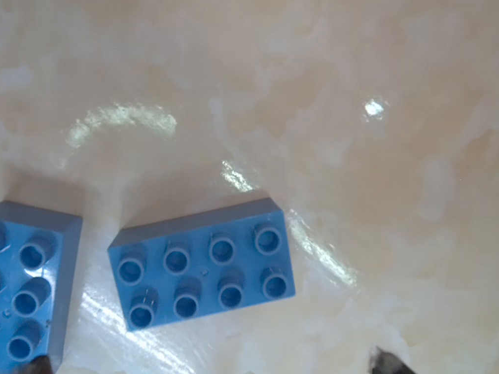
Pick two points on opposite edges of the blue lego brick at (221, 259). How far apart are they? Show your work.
Actual span ≈ 6.4 cm
Edge pixels: (115, 282), (287, 246)
Apparent span = sqrt((287 - 115)^2 + (282 - 246)^2) = 176 px
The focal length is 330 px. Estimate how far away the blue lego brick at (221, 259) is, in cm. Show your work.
Distance = focal length * actual span / apparent span = 330 * 6.4 / 176 = 12.0 cm
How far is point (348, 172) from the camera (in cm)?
13.9
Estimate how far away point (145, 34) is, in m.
0.126
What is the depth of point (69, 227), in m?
0.125
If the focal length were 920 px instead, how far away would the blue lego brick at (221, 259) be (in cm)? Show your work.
Distance = focal length * actual span / apparent span = 920 * 6.4 / 176 = 33.5 cm
